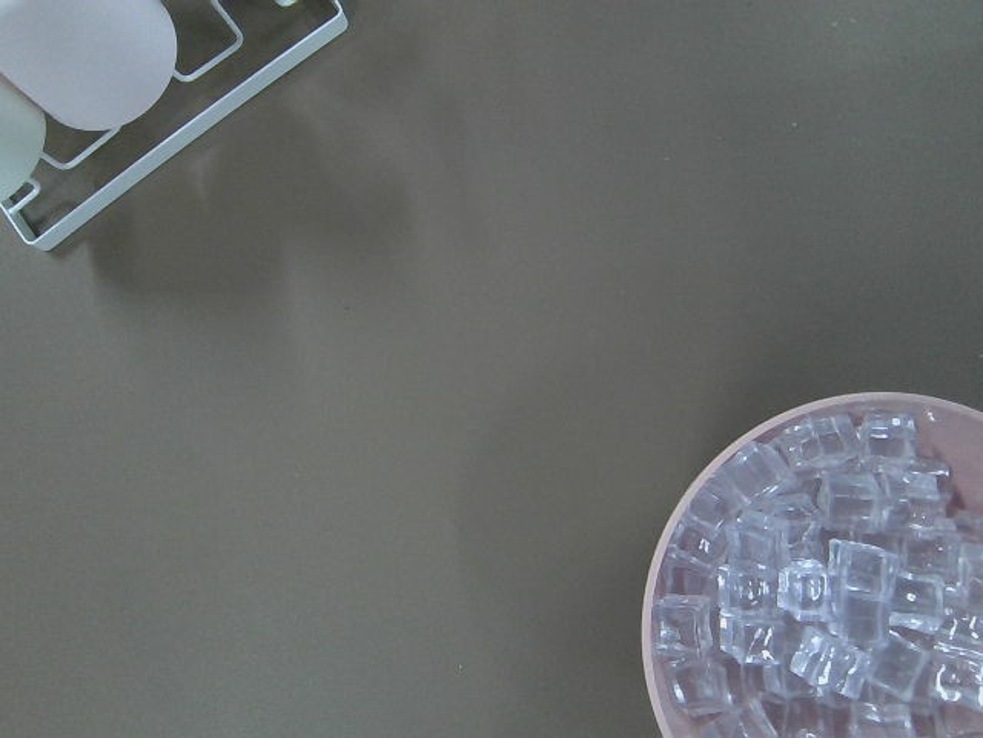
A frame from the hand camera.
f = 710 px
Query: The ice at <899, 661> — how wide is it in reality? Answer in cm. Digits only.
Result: 2.2
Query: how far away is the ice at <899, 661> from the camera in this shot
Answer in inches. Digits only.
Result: 12.6
